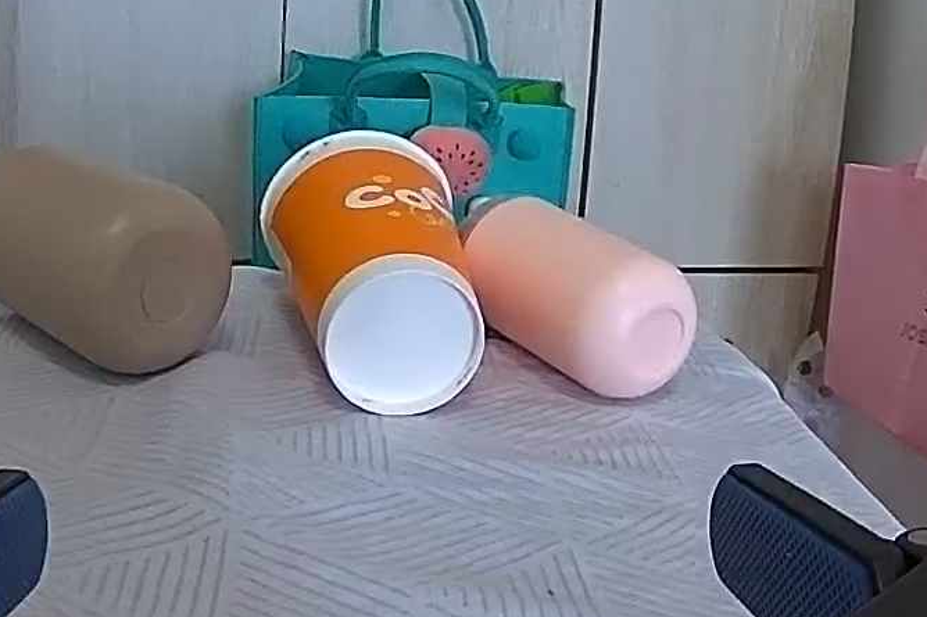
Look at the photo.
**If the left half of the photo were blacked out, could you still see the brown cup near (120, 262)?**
No

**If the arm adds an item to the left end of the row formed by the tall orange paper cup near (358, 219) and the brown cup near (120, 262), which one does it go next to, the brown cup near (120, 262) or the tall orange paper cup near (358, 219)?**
The brown cup

